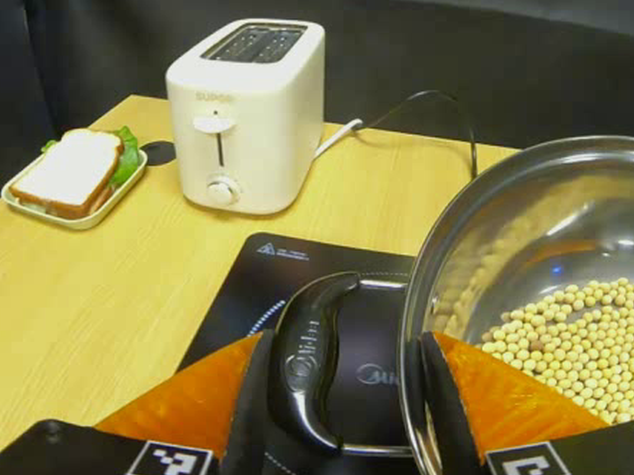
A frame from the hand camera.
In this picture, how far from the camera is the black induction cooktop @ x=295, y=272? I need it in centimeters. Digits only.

33.7

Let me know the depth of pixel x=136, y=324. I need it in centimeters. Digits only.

34.3

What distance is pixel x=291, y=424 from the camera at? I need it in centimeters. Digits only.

12.1

